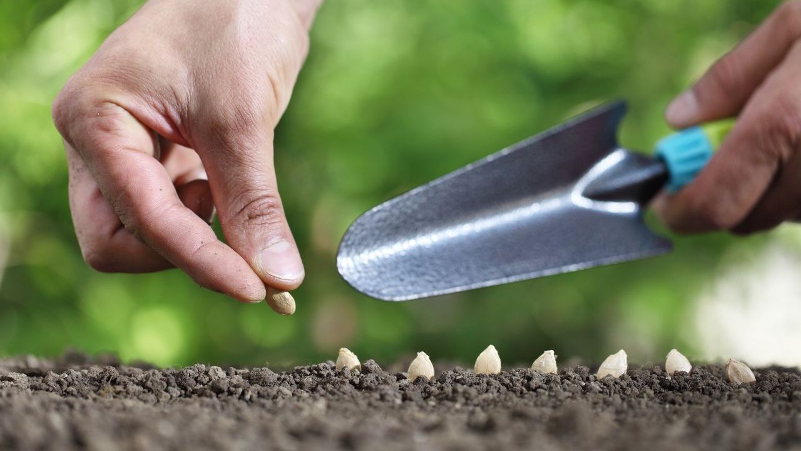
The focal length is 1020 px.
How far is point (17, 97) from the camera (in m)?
0.691
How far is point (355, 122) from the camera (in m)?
0.694
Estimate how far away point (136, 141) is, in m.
0.377
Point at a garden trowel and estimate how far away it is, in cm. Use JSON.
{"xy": [525, 211], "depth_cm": 47.2}
